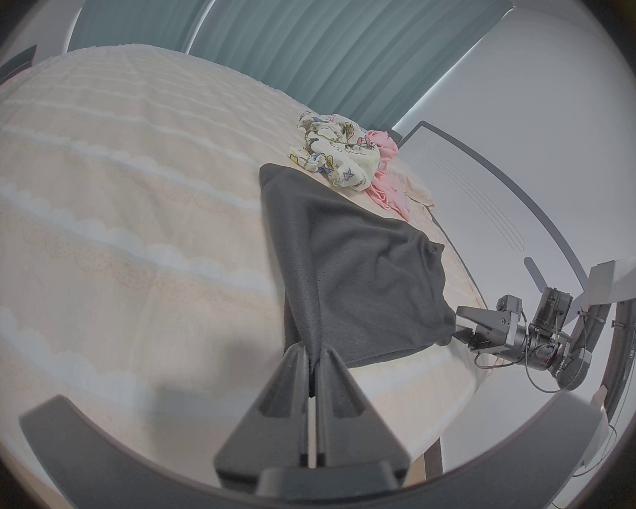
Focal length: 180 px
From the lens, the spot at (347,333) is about 12.7cm away.
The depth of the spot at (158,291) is 7.6cm.
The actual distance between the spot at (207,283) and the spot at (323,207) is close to 12.1cm.
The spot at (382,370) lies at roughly 13.5cm from the camera.
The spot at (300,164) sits 27.1cm from the camera.
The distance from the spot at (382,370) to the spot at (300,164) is 29.1cm.
